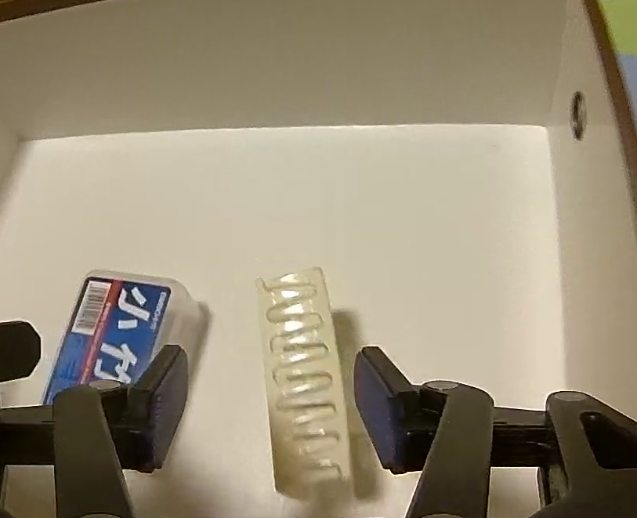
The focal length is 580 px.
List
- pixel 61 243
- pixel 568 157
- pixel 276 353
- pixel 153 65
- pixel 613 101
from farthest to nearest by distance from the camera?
pixel 61 243
pixel 153 65
pixel 568 157
pixel 276 353
pixel 613 101

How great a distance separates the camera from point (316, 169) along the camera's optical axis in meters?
0.308

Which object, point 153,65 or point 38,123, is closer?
point 153,65

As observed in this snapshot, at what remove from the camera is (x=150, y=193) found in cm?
32.2

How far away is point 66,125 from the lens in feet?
1.127

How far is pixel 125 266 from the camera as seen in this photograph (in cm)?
30.3

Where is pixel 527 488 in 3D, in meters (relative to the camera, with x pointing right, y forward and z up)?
(0.078, 0.196, -0.085)

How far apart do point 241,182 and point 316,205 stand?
1.77 inches

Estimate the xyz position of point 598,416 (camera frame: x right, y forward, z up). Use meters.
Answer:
(0.044, 0.082, -0.025)

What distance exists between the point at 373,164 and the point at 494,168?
6.3 cm

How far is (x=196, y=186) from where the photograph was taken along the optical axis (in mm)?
318

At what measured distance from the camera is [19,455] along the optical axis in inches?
3.26

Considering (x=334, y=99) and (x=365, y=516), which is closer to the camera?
(x=365, y=516)

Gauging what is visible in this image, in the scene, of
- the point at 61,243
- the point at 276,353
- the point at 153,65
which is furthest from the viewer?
the point at 61,243

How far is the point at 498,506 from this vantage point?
0.642 feet

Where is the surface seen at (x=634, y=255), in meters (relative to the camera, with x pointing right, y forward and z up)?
(0.089, 0.149, 0.000)

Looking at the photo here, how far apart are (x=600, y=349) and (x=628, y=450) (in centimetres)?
11.9

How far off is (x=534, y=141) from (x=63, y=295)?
0.267m

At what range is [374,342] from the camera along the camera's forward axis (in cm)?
26.0

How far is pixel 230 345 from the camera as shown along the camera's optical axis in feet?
0.891

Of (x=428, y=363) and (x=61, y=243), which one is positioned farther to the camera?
(x=61, y=243)

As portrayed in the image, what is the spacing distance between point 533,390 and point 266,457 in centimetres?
11.8

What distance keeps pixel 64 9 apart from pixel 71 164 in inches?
4.62
